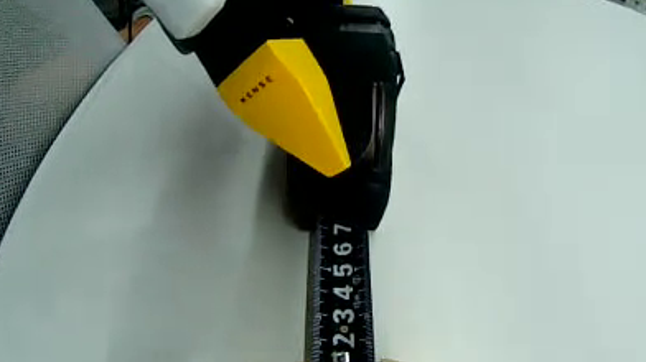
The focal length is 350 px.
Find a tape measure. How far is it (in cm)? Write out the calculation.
Location: (340, 260)
Edges: (308, 310), (370, 307)
Apparent span = √((370 - 308)² + (310 - 307)²) = 62 px
True span ≈ 2.3 cm
Distance = focal length × true span / apparent span = 350 × 2.3 / 62 = 13.0 cm
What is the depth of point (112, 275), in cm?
15.2
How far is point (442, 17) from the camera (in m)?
0.312
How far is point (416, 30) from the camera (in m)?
0.291
